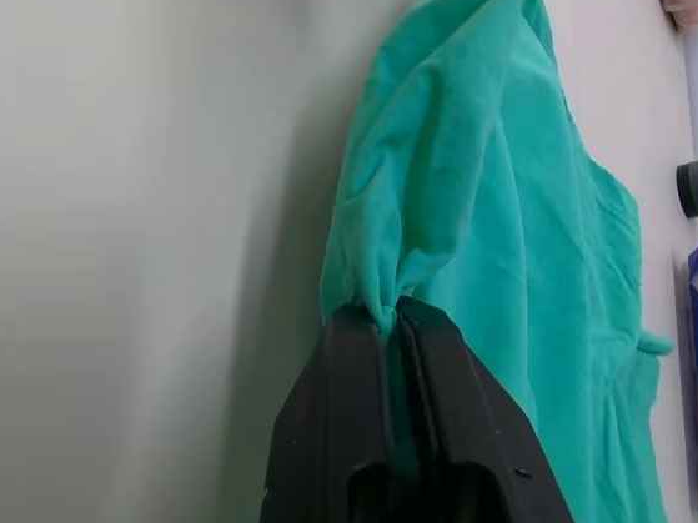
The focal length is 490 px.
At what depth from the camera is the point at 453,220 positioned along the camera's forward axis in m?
0.101

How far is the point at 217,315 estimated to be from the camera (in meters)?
0.101

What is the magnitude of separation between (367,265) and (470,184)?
0.106ft

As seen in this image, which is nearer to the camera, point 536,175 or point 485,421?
point 485,421

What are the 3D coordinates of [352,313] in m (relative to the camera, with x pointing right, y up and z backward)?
(0.001, -0.009, -0.083)

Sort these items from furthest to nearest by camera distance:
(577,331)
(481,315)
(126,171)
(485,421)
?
(577,331)
(481,315)
(126,171)
(485,421)

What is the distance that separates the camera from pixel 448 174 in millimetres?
102

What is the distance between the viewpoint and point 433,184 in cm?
10.2

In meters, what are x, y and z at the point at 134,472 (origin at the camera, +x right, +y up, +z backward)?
(-0.038, -0.037, -0.084)

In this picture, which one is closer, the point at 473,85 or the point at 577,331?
the point at 473,85

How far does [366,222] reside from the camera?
0.303 feet

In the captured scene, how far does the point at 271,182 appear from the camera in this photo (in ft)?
0.383

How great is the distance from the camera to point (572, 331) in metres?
0.176

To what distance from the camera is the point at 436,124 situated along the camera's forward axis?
0.106m

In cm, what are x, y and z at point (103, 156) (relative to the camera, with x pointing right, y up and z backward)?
(-4.5, 1.9, -8.9)

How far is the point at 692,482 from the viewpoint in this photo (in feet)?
1.427

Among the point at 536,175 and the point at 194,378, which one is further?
the point at 536,175

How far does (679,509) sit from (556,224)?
0.363 meters

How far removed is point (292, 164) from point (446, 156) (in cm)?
3.9

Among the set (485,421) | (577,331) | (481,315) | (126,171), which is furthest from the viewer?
(577,331)

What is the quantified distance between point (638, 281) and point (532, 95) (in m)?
0.158

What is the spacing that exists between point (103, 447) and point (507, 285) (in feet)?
0.345

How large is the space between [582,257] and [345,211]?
0.124 metres
